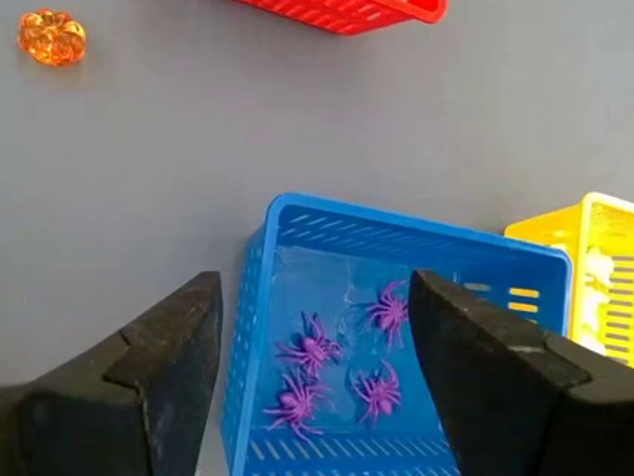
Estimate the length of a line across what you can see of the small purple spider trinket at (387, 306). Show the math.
Actual size: about 3.0 cm
Endpoints: (387, 285), (387, 345)
Size in the image = 345 - 285 = 60 px
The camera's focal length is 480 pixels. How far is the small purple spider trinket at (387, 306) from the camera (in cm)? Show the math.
Distance = focal length * actual size / size in the image = 480 * 3.0 / 60 = 24.0 cm
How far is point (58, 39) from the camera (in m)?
0.181
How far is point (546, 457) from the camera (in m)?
0.062
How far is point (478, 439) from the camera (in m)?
0.079
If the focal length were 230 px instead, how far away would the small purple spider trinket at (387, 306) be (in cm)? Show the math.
Distance = focal length * actual size / size in the image = 230 * 3.0 / 60 = 11.5 cm
